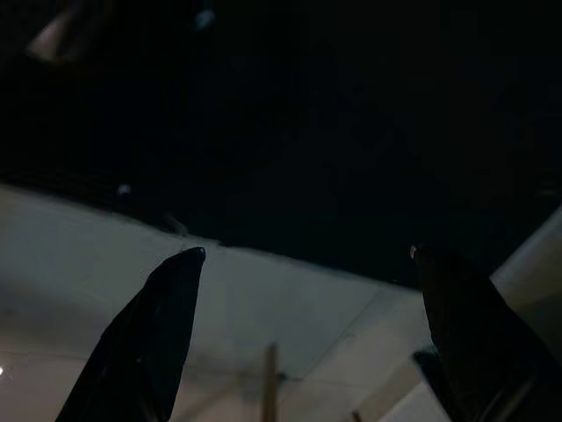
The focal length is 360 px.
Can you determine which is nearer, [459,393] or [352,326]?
[459,393]

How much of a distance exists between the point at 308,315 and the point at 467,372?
74.7 centimetres

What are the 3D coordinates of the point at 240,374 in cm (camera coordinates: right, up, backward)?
(-9.9, -40.0, -84.5)

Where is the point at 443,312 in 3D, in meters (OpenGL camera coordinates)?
(0.041, -0.027, -0.089)

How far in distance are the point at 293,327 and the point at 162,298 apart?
0.773 m

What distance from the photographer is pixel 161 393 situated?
0.075 meters

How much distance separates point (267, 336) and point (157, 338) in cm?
78.1

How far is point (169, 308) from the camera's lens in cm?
8.1

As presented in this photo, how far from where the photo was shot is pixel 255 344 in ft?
2.667

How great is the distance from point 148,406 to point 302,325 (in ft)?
2.560

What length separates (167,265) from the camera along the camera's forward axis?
0.093 meters

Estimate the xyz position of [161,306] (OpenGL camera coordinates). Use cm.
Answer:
(-2.7, -2.2, -7.8)

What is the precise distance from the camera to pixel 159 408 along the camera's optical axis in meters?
0.074

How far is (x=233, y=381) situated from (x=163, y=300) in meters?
0.866

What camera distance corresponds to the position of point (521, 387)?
65mm

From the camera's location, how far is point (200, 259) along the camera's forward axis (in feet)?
0.344

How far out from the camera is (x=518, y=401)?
0.215 feet

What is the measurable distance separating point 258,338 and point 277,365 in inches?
4.14

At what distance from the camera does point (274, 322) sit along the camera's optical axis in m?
0.790
